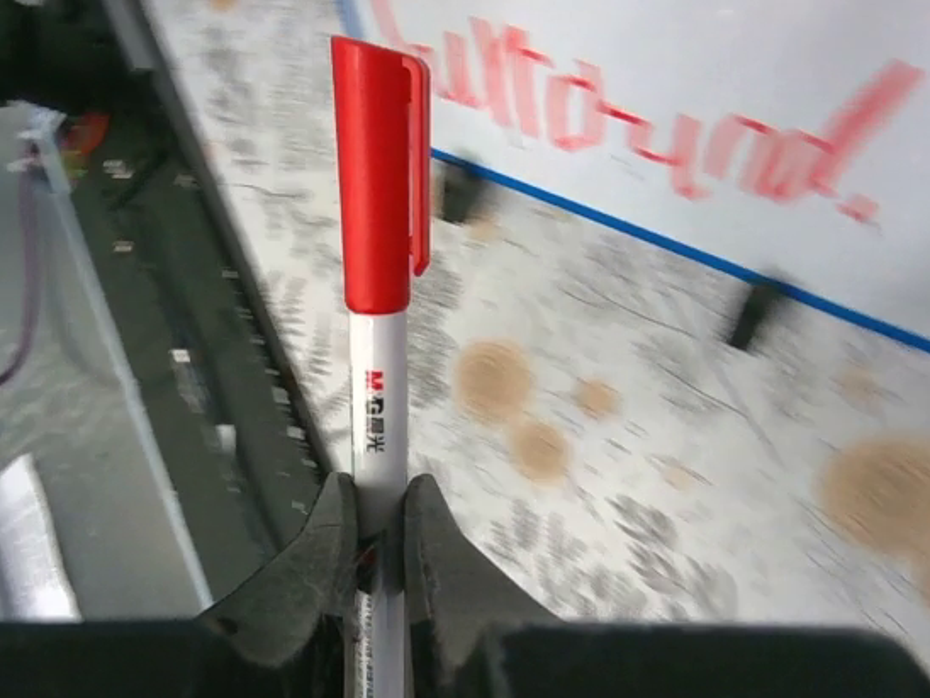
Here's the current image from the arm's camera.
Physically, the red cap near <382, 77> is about 0.037 meters in length.
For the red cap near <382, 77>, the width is 0.013 meters.
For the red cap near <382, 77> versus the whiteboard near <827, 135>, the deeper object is the whiteboard.
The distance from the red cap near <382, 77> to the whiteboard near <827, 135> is 0.176 meters.
